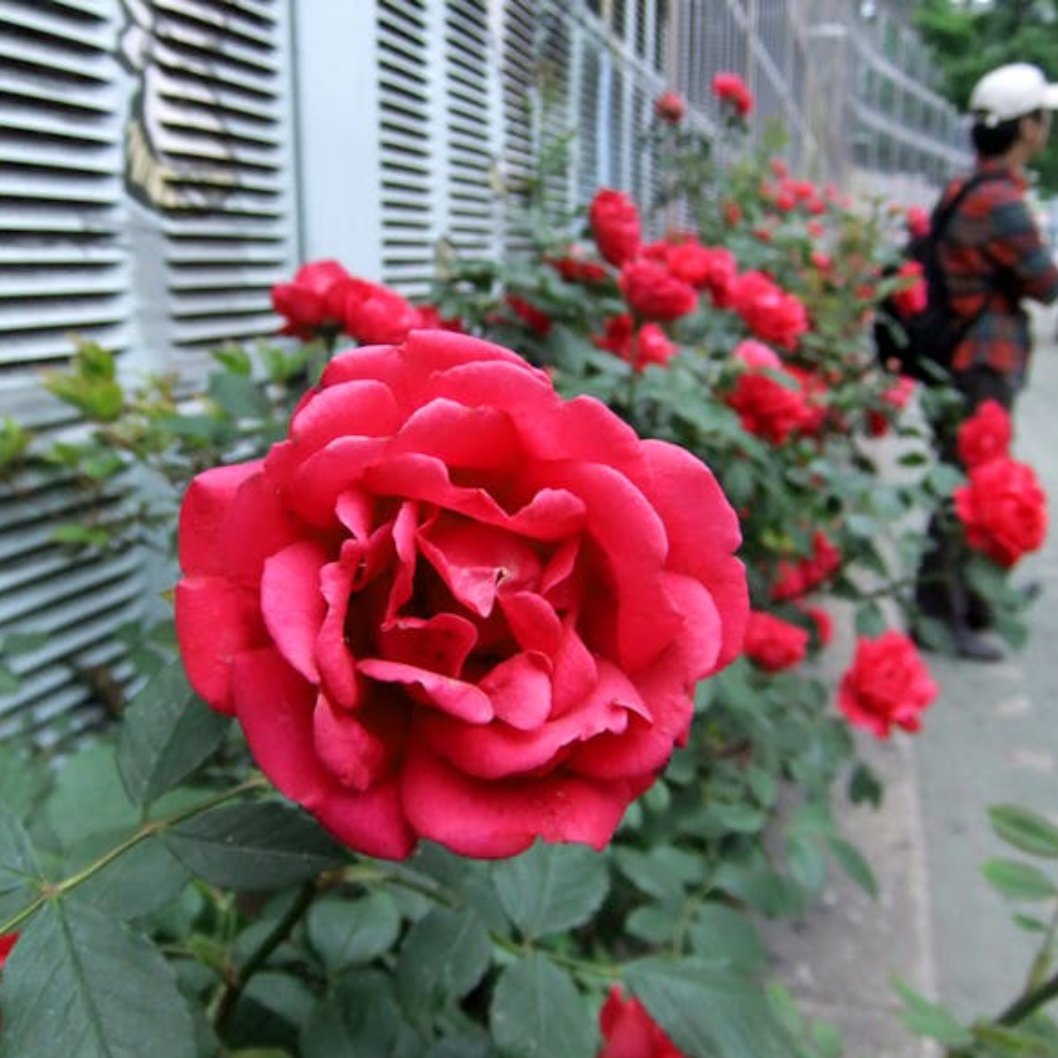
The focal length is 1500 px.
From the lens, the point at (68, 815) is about 2.0 metres away.
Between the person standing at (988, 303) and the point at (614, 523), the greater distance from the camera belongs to the person standing at (988, 303).
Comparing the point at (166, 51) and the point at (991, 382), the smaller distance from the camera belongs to the point at (166, 51).
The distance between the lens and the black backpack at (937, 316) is 4.3 metres.
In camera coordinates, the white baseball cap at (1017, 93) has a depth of 4.3 metres.
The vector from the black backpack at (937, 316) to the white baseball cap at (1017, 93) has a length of 0.7 metres.
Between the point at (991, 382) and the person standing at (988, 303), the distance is 0.2 metres.
